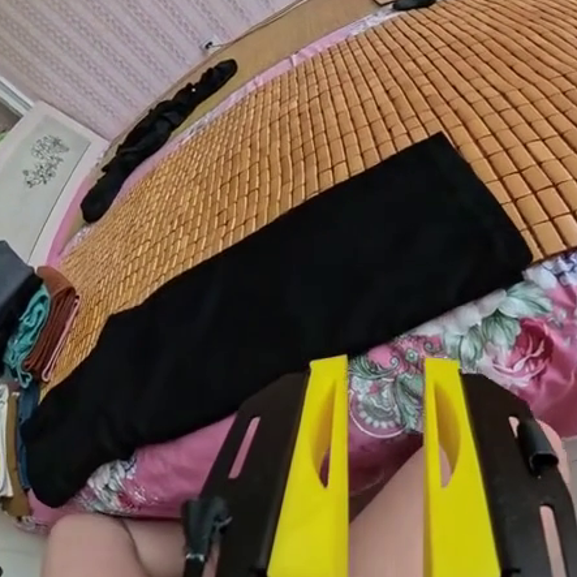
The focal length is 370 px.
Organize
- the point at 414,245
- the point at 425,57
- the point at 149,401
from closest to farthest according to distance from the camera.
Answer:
the point at 414,245
the point at 149,401
the point at 425,57

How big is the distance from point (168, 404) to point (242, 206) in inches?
11.68

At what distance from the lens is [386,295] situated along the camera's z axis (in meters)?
0.301

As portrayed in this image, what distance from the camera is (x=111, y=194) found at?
3.593 ft

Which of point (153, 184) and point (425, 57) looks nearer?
point (425, 57)

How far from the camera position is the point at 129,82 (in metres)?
1.589

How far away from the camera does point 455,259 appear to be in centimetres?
27.8

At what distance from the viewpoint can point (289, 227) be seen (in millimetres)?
425

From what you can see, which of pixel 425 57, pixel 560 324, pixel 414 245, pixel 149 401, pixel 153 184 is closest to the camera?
pixel 560 324

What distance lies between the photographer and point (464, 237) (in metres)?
0.282

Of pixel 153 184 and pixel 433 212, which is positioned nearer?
pixel 433 212

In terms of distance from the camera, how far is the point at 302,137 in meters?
0.550

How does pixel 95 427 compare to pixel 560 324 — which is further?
pixel 95 427

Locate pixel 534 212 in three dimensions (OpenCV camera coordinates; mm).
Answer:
(197, -72, 257)

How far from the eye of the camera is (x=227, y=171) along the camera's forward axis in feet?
2.119

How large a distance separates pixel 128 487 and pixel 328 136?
1.798ft

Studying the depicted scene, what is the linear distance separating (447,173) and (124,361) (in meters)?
0.446

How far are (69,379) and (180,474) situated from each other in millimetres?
290

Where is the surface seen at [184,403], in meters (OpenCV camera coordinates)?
(-0.118, 0.119, 0.388)

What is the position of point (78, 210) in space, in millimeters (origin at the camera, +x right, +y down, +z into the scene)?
(-858, -338, 1406)

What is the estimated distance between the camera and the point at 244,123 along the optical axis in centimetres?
73.2

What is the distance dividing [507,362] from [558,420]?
10.4 centimetres

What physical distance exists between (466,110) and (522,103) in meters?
0.065
